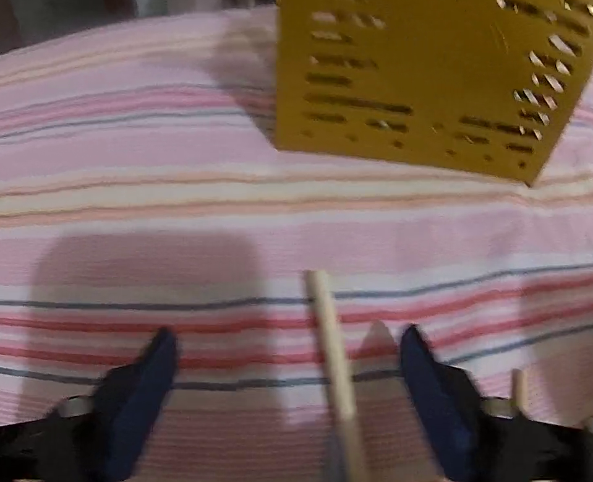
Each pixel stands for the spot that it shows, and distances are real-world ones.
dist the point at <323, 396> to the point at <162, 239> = 9.0 cm
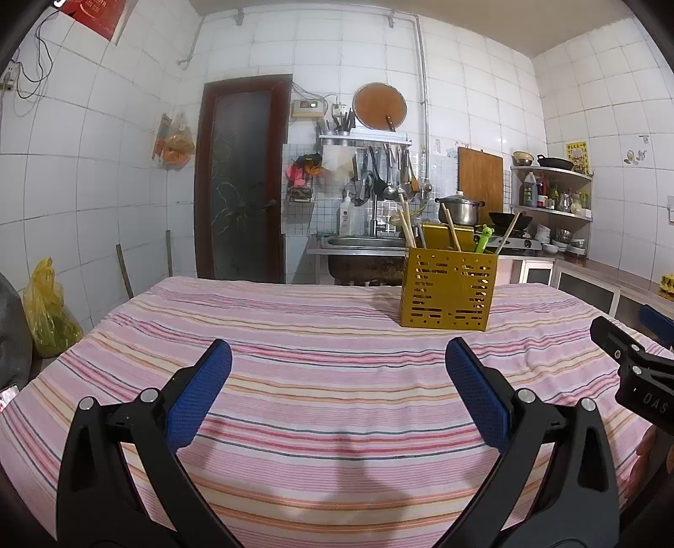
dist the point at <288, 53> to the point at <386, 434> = 209.7 cm
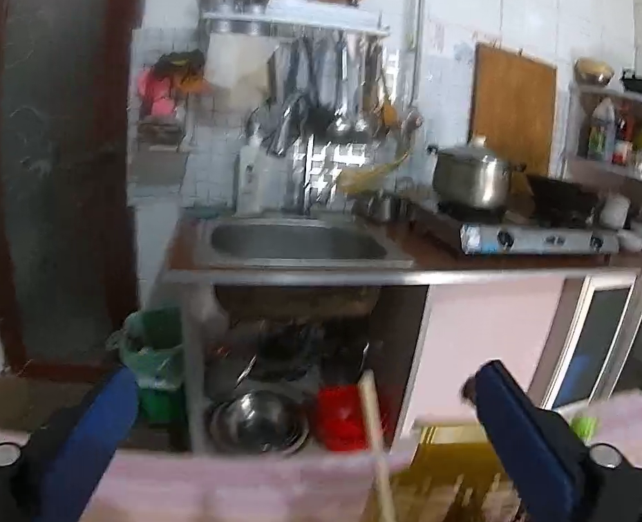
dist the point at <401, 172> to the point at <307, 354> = 71.3 cm
